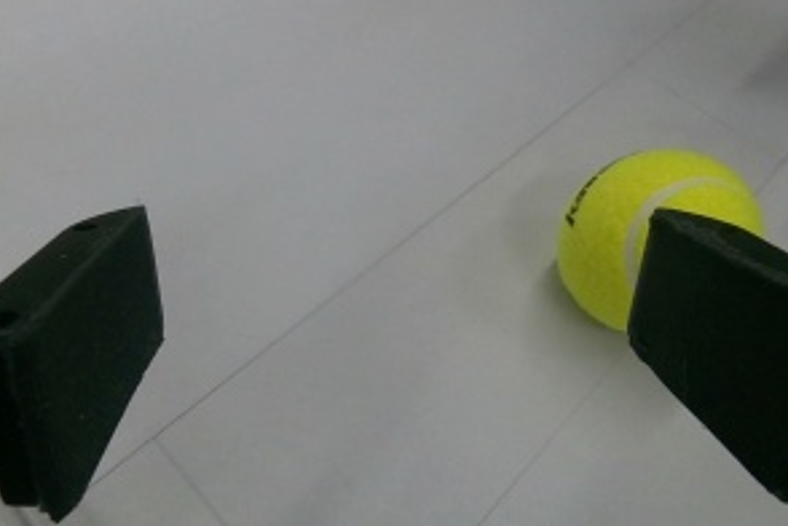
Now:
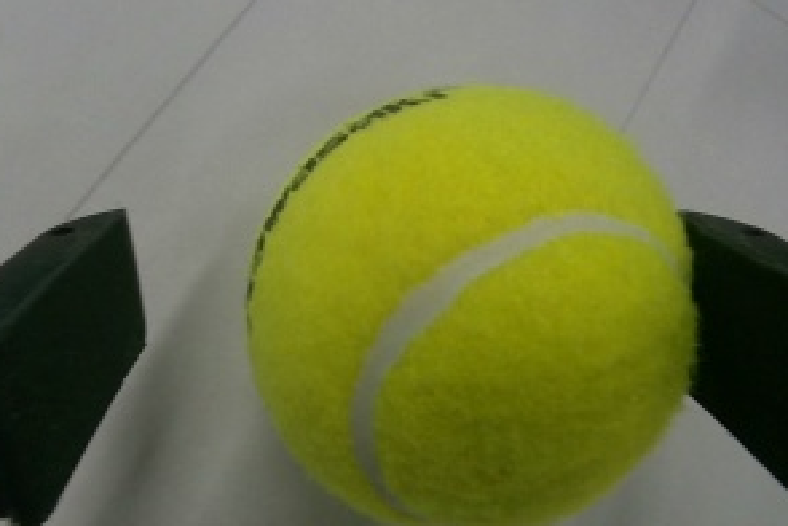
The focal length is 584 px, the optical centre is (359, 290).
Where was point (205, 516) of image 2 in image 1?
[513, 338]
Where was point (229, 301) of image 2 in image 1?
[527, 253]
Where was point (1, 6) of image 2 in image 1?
[430, 119]
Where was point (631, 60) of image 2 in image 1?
hidden
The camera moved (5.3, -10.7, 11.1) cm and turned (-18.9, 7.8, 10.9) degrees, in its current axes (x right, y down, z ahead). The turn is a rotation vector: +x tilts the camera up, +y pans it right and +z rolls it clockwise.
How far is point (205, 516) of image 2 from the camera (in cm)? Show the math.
Same point in image 1: (513, 338)
Lens distortion: small
Corrected for the turn = (513, 338) rotated by (18.9, -7.8, -10.9) degrees = (422, 121)
Disparity in y = 121 − 516 = -395 px
Pixels from centre = 121 − 290 = -169 px
Depth = (focal length × move down − pixels from centre × move ahead) / disparity = (584 × (-10.7) − (-169) × 11.1) / (-395) = (-6248.8 − (-1875.9)) / (-395) = -4372.9 / (-395) = 11.1 cm
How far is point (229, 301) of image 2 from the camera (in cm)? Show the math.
Same point in image 1: (527, 253)
Lens distortion: small
Corrected for the turn = (527, 253) rotated by (18.9, -7.8, -10.9) degrees = (425, 26)
Disparity in y = 26 − 301 = -275 px
Pixels from centre = 26 − 290 = -264 px
Depth = (focal length × move down − pixels from centre × move ahead) / disparity = (584 × (-10.7) − (-264) × 11.1) / (-275) = (-6248.8 − (-2930.4)) / (-275) = -3318.4 / (-275) = 12.1 cm
